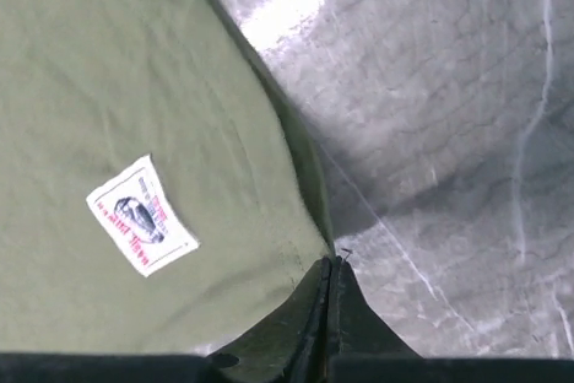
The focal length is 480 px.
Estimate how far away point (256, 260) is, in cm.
18.2
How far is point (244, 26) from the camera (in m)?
0.154
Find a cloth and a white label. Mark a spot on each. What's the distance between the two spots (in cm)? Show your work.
Cloth: at (92, 61), depth ~ 17.0 cm
White label: at (131, 206), depth ~ 18.9 cm
Gap across the image ~ 5.2 cm
Depth gap = 18.9 - 17.0 = 1.9 cm
Straight-line distance = sqrt(gap across the image**2 + depth gap**2) = sqrt(5.2**2 + 1.9**2) = 5.5 cm
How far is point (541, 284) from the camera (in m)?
0.169
